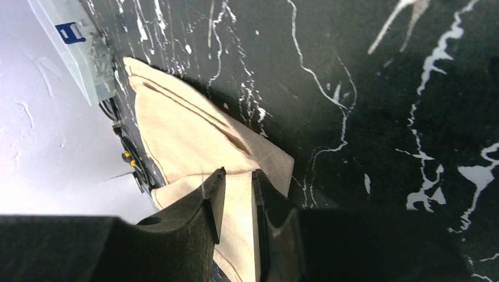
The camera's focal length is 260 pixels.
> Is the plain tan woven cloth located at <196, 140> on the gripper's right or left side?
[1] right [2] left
[2]
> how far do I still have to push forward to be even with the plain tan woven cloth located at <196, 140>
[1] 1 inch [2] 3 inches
[2]
